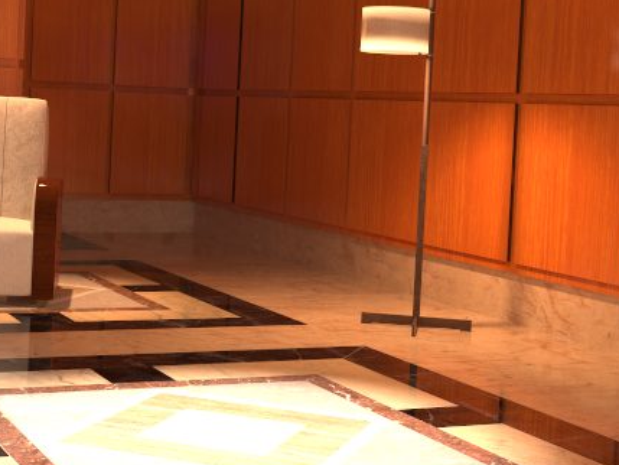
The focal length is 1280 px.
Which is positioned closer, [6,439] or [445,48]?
[6,439]

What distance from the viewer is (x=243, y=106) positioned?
8.82 metres

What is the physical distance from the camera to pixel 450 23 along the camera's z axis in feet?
21.6

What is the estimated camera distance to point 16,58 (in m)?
6.74

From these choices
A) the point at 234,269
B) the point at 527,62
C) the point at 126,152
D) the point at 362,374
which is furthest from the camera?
the point at 126,152

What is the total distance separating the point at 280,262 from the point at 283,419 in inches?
163

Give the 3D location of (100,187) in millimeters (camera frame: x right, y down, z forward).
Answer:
(-1538, -333, 9313)

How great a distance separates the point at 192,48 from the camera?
955cm

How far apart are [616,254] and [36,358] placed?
2454 millimetres

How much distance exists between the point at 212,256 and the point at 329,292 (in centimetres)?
155

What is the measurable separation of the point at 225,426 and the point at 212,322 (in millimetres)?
1854

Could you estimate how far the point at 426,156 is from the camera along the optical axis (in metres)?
5.84

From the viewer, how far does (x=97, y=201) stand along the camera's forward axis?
9.37 metres

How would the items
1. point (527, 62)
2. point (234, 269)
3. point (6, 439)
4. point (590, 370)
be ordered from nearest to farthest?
point (6, 439) < point (590, 370) < point (527, 62) < point (234, 269)

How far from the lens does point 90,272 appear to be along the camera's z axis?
7172mm

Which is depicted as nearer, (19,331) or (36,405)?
(36,405)

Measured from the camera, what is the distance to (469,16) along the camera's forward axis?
21.1ft

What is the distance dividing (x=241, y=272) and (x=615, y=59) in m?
2.83

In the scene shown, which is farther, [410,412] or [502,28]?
[502,28]

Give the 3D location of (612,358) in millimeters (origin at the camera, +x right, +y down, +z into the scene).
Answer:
(1244, 516, 5434)

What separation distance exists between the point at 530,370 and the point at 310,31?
136 inches

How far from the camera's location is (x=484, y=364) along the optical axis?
5.14 metres

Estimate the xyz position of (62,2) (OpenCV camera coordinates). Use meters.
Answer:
(-1.77, -1.65, 9.02)
